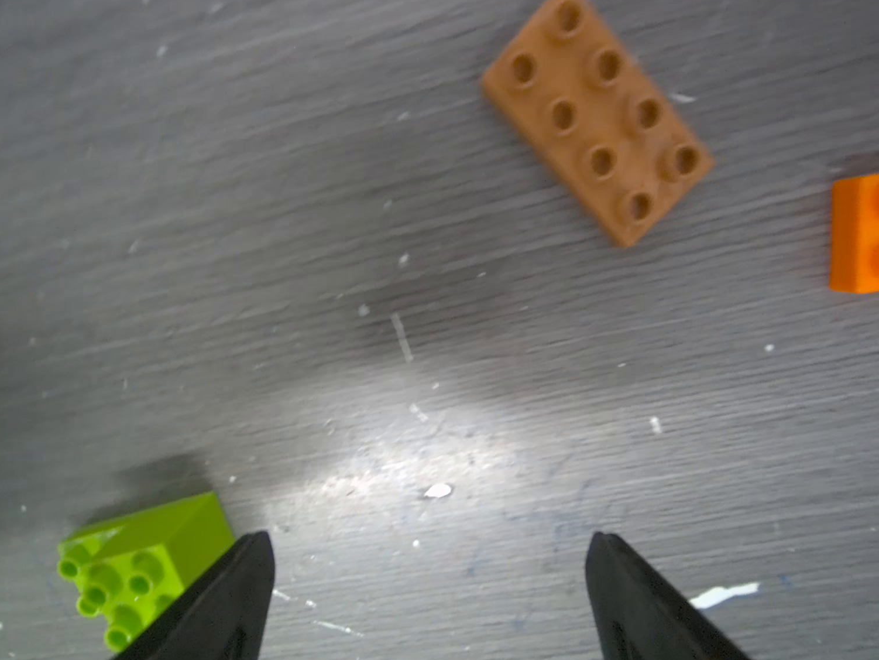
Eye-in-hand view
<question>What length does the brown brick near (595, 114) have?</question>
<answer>Best guess, 6.1 cm.</answer>
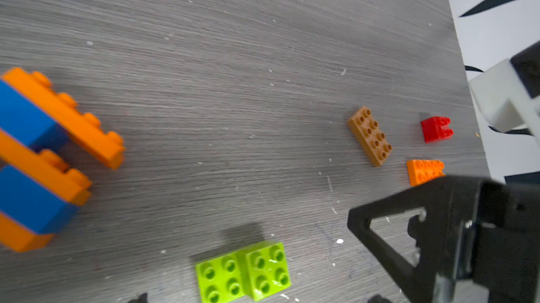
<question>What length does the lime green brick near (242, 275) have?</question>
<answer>Best guess, 6.6 cm.</answer>
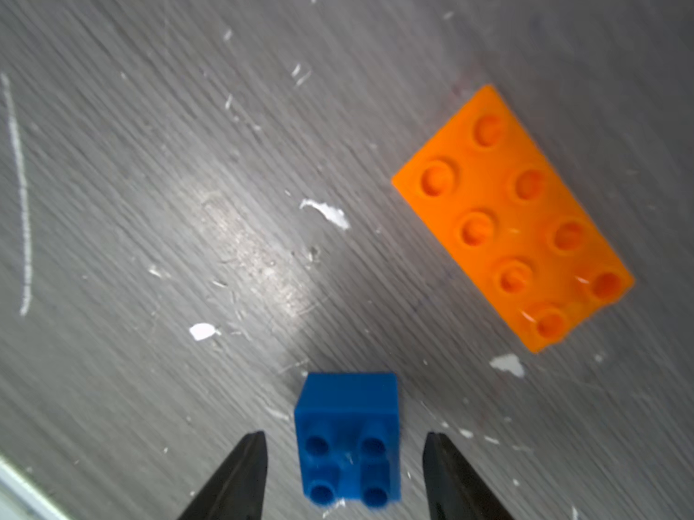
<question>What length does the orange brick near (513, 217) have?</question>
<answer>Best guess, 5.9 cm.</answer>
